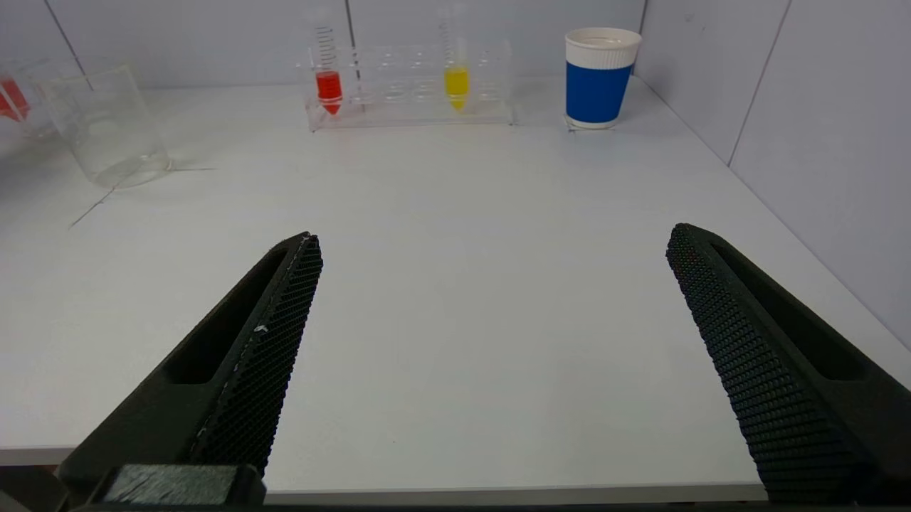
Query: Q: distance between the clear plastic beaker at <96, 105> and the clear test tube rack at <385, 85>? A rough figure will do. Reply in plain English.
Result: The actual distance between the clear plastic beaker at <96, 105> and the clear test tube rack at <385, 85> is close to 33 cm.
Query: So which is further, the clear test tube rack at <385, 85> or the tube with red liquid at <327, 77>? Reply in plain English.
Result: Between the tube with red liquid at <327, 77> and the clear test tube rack at <385, 85>, the one that lies farther from the camera is the clear test tube rack.
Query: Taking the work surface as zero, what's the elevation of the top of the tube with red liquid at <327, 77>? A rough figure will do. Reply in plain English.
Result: The top of the tube with red liquid at <327, 77> is 11 cm above the work surface.
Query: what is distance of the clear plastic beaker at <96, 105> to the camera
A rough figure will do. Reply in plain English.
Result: From the lens, the clear plastic beaker at <96, 105> is about 40 cm away.
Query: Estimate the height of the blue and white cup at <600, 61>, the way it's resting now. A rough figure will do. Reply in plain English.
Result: In this pose, the height of the blue and white cup at <600, 61> is 9 cm.
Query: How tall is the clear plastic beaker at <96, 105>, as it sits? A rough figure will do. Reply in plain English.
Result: The clear plastic beaker at <96, 105> stands 10 cm high.
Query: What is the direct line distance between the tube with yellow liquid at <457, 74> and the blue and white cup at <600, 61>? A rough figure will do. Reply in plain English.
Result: The tube with yellow liquid at <457, 74> and the blue and white cup at <600, 61> are 15 cm apart.
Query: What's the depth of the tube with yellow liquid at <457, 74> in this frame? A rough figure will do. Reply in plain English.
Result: In this image, the depth of the tube with yellow liquid at <457, 74> is roughly 52 cm.
